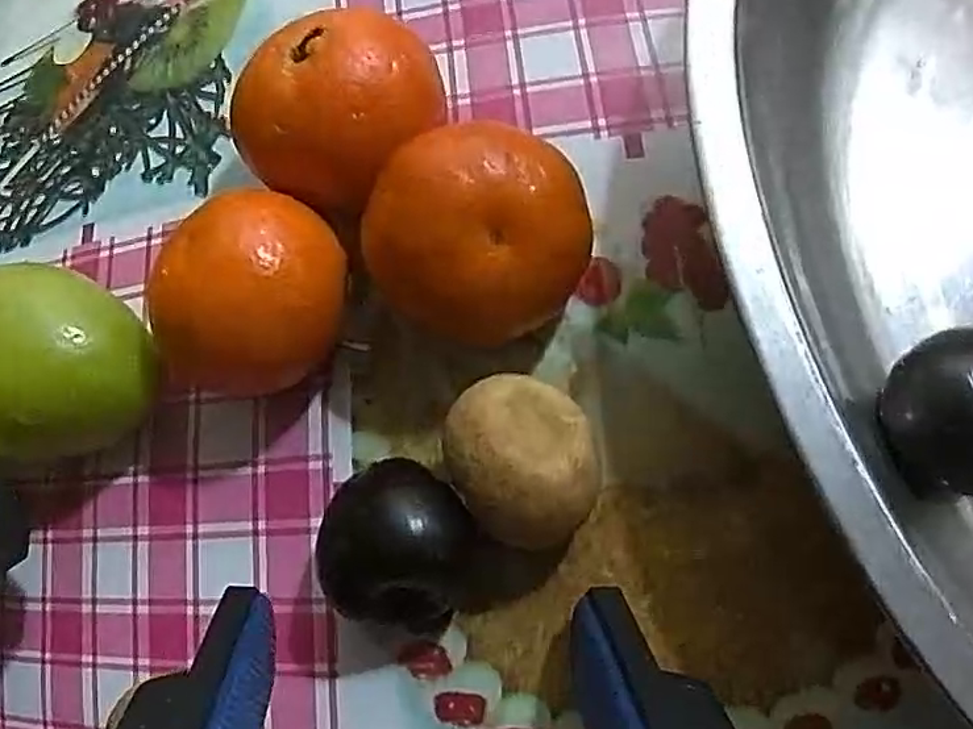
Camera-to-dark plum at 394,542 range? 11.9 cm
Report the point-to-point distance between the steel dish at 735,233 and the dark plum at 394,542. 6.6 cm
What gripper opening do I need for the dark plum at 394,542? 2.6 cm
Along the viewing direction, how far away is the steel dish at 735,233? 10.4 cm
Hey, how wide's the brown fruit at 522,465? 2.2 cm
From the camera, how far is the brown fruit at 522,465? 11.6 cm
